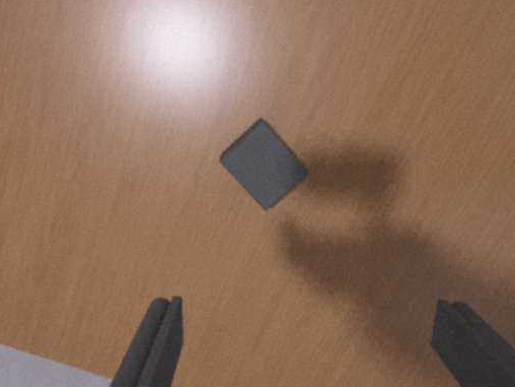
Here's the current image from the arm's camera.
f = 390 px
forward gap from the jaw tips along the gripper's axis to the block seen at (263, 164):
23.1 centimetres
